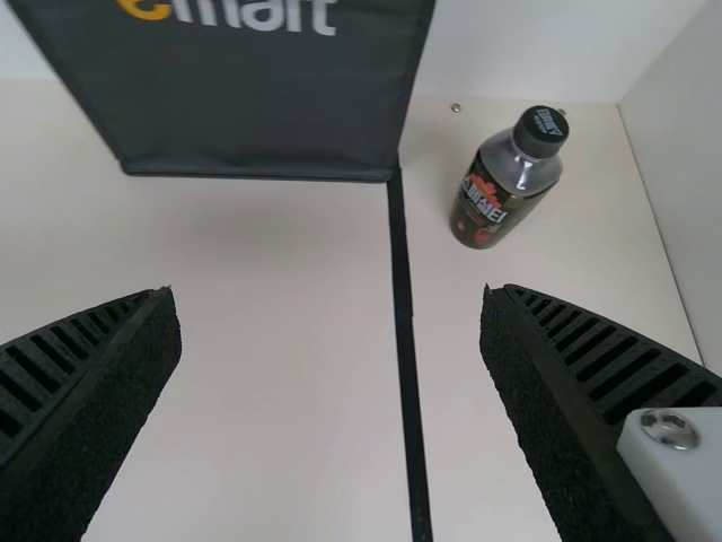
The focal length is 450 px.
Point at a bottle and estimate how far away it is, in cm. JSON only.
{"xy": [514, 168], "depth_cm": 36.3}
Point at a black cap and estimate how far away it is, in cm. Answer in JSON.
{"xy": [543, 127], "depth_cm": 34.2}
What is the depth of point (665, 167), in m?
0.514
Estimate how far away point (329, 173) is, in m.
0.489
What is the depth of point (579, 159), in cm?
54.8
